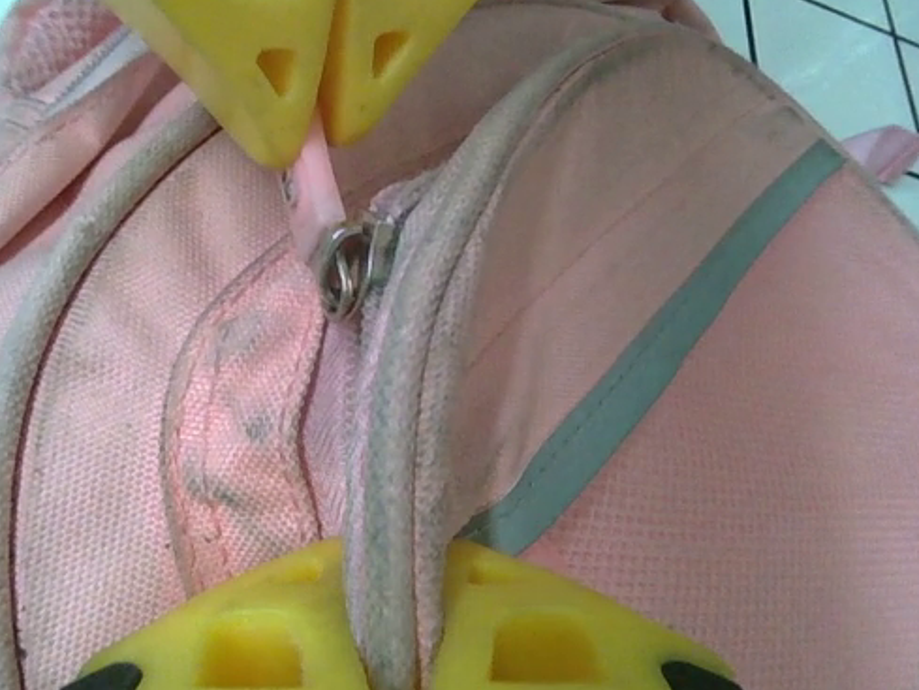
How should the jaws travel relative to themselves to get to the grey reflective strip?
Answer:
Estimate: 5.1 centimetres right, 0.2 centimetres up and 5.3 centimetres forward.
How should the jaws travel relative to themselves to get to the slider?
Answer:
Estimate: 0.5 centimetres left, 3.8 centimetres up and 1.4 centimetres forward.
